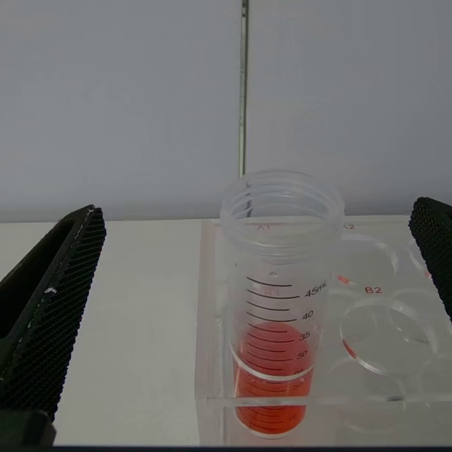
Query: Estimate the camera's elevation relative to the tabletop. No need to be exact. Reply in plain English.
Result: It's 18 centimetres up.
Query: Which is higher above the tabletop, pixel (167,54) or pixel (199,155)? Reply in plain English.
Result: Pixel (167,54) is higher.
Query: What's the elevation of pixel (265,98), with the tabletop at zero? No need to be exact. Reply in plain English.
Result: Its height is 8 centimetres.
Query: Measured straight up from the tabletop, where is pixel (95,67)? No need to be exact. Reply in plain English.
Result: Its height is 10 centimetres.
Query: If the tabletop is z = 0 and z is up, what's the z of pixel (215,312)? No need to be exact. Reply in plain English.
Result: It's 0 centimetres up.
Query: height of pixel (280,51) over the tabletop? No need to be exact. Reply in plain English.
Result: Its height is 11 centimetres.
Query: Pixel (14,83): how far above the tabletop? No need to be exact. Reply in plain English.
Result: It's 9 centimetres up.
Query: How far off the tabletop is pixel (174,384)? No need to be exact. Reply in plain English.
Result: Its height is 0 centimetres.
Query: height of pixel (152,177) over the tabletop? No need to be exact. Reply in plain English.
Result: Its height is 3 centimetres.
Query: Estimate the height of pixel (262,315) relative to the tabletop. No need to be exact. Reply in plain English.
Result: Its height is 9 centimetres.
